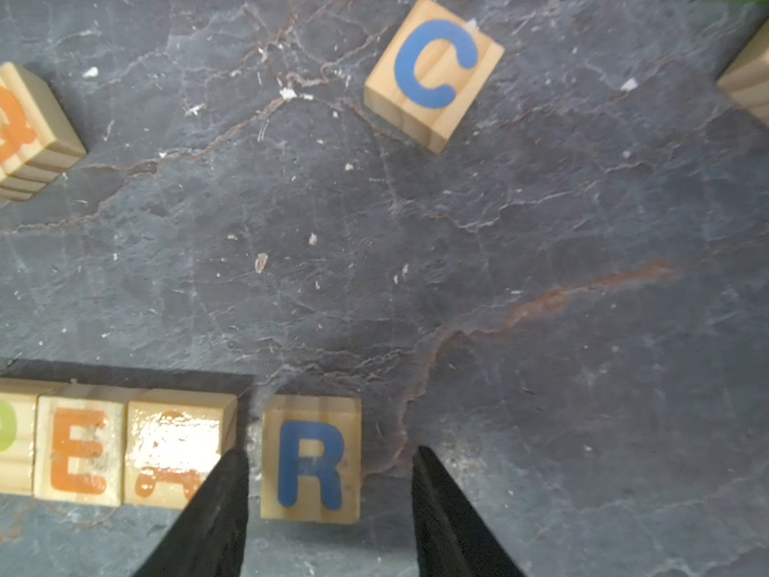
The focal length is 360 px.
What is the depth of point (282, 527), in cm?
12.2
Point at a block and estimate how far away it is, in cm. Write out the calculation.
Location: (313, 427)
Endpoints: (262, 458), (360, 461)
Apparent size = √((360 − 262)² + (461 − 458)²) = 98 px
Physical size ≈ 2.9 cm
Depth = focal length × physical size / apparent size = 360 × 2.9 / 98 = 10.7 cm
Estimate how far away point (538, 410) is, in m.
0.117
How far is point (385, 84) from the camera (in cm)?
10.9
